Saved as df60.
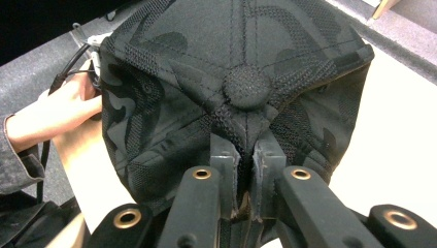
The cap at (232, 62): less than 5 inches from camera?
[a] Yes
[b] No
a

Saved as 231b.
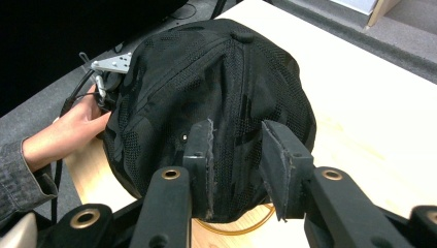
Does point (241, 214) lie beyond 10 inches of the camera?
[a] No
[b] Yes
a

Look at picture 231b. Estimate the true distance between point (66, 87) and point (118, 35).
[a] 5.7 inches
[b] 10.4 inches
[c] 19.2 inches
c

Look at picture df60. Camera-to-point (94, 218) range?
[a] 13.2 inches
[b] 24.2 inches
a

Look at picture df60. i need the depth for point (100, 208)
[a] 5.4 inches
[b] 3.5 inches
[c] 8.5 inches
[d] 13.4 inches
d

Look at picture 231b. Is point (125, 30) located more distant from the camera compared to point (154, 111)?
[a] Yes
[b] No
a

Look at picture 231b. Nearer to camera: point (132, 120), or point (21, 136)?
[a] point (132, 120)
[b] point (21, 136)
a

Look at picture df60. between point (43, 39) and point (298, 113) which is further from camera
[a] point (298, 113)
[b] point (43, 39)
b

